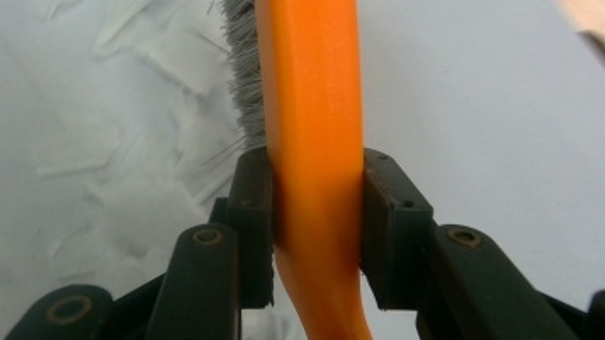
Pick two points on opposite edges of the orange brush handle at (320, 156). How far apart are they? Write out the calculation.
Physical size ≈ 2.2 cm
Edges: (272, 160), (360, 153)
Apparent size = sqrt((360 - 272)^2 + (160 - 153)^2) = 88 px
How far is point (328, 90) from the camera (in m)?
0.085
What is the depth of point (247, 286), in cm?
7.7
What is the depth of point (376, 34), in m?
0.217
